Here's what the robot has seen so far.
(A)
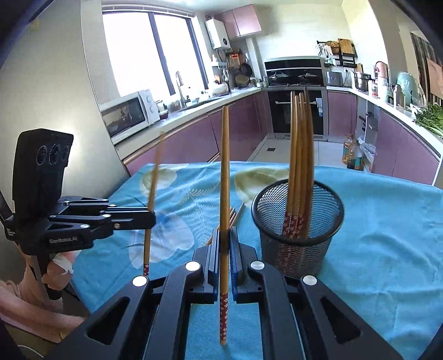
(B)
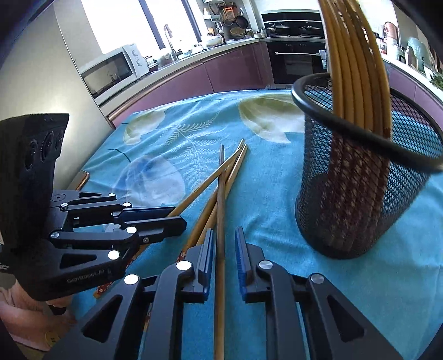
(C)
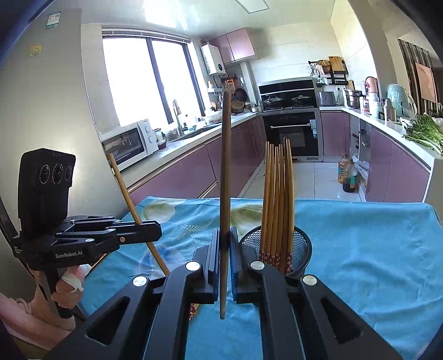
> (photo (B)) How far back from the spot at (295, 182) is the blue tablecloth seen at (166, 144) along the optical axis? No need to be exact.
Relative to the spot at (295, 182), the blue tablecloth seen at (166, 144) is further back by 10 cm.
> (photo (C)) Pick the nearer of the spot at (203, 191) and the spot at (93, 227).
Of the spot at (203, 191) and the spot at (93, 227), the one in front from the camera's view is the spot at (93, 227).
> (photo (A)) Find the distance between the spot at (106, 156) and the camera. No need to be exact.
The camera depth at the spot at (106, 156) is 49 cm.
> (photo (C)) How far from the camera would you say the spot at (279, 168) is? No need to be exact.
The camera sees the spot at (279, 168) at a depth of 21 cm.
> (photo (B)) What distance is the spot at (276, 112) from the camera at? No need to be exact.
From where the picture was taken, the spot at (276, 112) is about 22 cm away.
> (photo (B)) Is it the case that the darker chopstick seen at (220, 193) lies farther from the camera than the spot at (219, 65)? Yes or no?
No
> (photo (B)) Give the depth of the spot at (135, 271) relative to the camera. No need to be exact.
The distance from the camera to the spot at (135, 271) is 13 cm.
